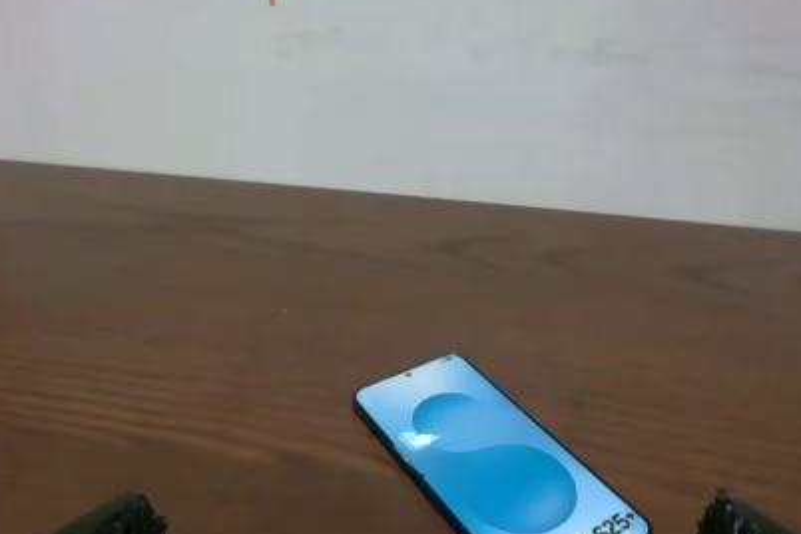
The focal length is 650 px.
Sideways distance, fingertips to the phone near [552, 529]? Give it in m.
Roughly 0.052 m right for the phone near [552, 529].
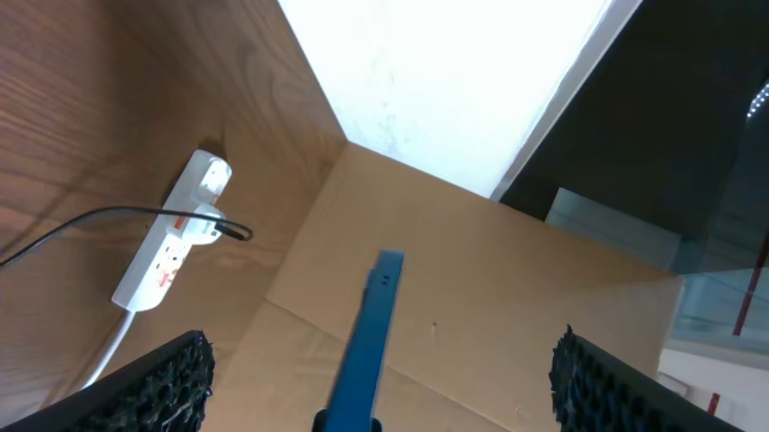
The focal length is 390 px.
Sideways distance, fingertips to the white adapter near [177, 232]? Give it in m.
Roughly 0.237 m left for the white adapter near [177, 232].
